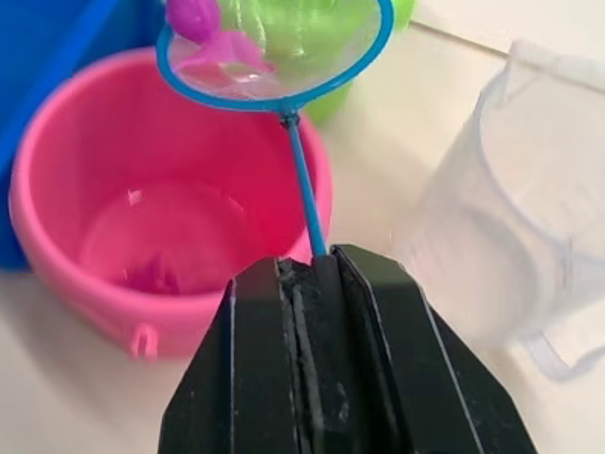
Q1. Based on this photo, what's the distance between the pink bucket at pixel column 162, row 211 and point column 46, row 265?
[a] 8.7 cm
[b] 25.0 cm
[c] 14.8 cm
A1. a

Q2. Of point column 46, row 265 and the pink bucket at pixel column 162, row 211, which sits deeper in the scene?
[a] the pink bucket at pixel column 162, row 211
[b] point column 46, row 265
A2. a

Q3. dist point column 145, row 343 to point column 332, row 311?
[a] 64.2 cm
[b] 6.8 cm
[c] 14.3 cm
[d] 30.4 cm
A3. c

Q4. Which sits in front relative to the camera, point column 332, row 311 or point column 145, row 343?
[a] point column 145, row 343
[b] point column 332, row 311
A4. b

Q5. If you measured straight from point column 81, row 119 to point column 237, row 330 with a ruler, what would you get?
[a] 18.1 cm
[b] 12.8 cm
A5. a

